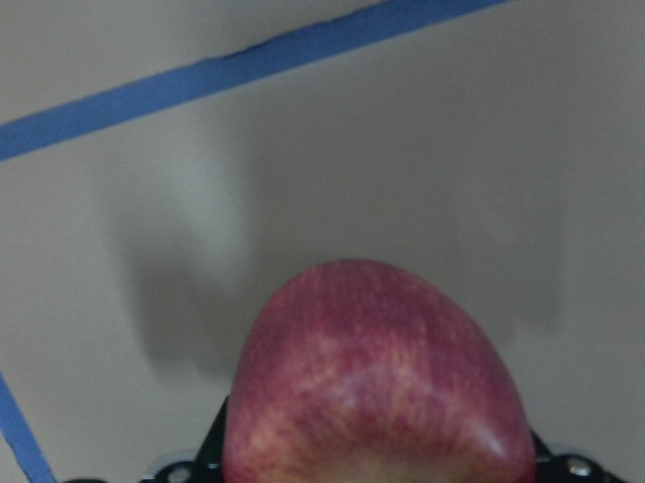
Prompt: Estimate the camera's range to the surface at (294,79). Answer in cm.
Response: About 13.8cm from the camera.

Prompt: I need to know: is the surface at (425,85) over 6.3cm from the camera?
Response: yes

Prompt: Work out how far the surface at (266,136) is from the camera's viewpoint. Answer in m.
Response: Close to 0.140m.

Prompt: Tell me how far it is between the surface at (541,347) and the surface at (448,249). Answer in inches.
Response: Best guess: 1.9in.

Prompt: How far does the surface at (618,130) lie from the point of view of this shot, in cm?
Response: It's roughly 14.2cm from the lens.

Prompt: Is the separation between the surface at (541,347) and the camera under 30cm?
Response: yes

